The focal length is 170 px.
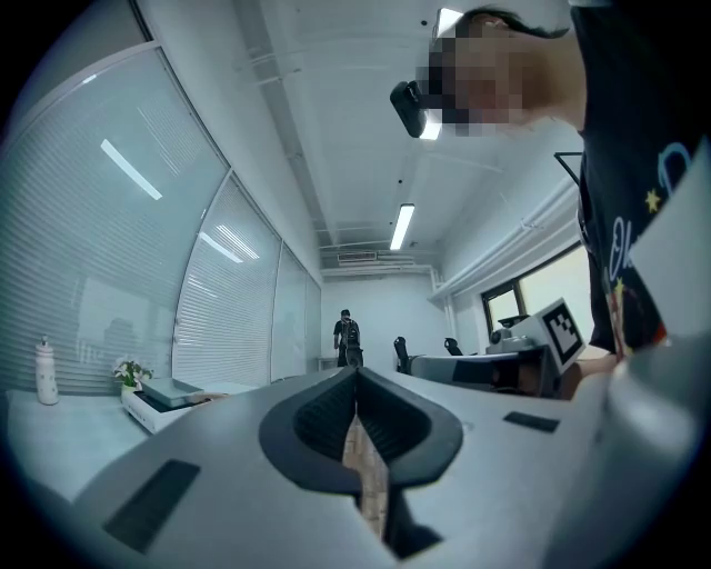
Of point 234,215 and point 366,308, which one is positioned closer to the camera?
point 234,215

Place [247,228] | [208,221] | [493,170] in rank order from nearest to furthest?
[208,221]
[247,228]
[493,170]

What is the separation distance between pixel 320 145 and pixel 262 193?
113.6 cm

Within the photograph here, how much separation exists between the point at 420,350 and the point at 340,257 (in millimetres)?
2876

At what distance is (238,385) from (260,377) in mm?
437

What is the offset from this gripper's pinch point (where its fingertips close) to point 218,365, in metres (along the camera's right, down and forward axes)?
(-0.949, 0.508, 0.779)

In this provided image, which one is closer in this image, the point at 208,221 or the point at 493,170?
the point at 208,221

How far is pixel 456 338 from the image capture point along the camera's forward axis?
351.2 cm

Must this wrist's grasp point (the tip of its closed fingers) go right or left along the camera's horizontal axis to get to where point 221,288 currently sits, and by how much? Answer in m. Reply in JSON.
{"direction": "left", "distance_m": 0.981}

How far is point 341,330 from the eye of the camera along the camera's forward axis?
3121mm

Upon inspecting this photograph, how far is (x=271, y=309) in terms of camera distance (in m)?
1.738

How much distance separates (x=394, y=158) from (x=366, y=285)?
2.849 meters

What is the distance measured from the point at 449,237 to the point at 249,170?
3.999m

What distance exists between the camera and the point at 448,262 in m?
3.765

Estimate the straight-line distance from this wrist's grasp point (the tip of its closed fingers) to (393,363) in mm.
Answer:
3972

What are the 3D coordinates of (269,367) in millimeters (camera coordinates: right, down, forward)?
(-903, 879, 1531)

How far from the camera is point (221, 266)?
3.394 feet

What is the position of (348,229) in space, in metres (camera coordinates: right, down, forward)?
(-0.169, -1.176, 3.562)

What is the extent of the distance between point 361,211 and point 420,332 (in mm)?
3036

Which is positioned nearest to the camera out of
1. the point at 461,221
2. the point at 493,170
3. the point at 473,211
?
the point at 493,170

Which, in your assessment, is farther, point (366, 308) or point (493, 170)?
point (366, 308)

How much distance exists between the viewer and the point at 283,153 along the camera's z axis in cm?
193.4

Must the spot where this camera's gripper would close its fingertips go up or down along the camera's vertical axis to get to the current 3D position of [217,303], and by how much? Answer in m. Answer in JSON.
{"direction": "down", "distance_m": 0.091}

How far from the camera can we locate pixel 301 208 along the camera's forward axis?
9.058 ft

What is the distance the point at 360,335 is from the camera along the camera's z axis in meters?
3.788

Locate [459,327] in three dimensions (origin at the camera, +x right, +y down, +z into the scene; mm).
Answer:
(2445, 1047, 3542)

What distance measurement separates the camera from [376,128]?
1.684m
